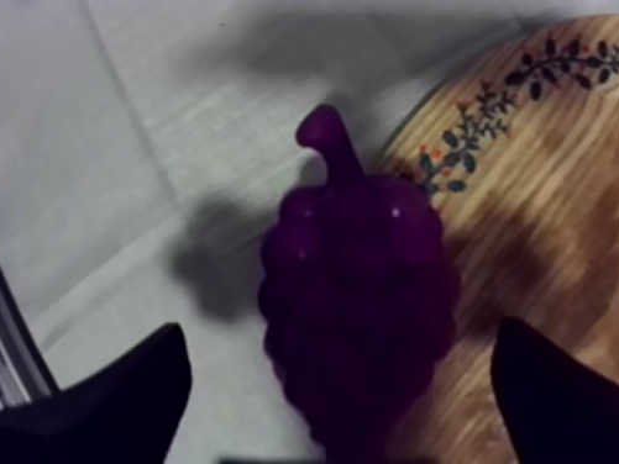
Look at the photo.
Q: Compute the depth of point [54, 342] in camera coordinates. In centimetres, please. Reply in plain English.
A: Point [54, 342] lies at roughly 23.3 centimetres from the camera.
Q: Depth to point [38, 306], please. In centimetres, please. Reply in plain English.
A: Looking through the camera, point [38, 306] is about 23.4 centimetres away.
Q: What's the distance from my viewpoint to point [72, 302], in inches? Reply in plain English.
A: Point [72, 302] is at a depth of 9.0 inches.
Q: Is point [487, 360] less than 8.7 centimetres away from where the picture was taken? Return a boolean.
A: False
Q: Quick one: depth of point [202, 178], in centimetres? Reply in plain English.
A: Point [202, 178] is at a depth of 20.6 centimetres.
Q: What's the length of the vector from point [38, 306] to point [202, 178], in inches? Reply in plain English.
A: The segment joining point [38, 306] and point [202, 178] has a length of 4.9 inches.
